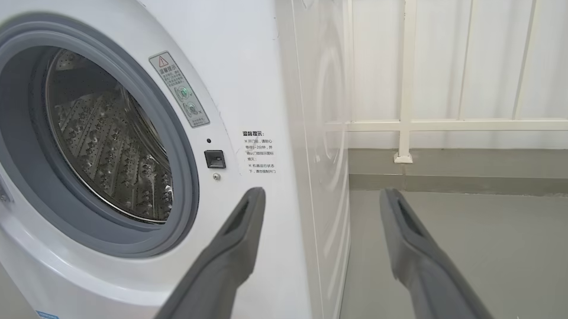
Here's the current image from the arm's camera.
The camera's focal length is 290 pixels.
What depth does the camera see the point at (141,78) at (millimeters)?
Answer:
Approx. 339 millimeters.
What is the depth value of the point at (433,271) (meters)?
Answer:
Approx. 0.069 meters.
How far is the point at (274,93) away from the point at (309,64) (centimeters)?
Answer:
Approx. 9.2 centimeters.
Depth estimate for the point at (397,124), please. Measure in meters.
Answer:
Approx. 1.185 meters.
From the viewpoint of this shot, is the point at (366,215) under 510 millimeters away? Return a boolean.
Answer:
False
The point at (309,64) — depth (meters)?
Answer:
Approx. 0.347 meters.
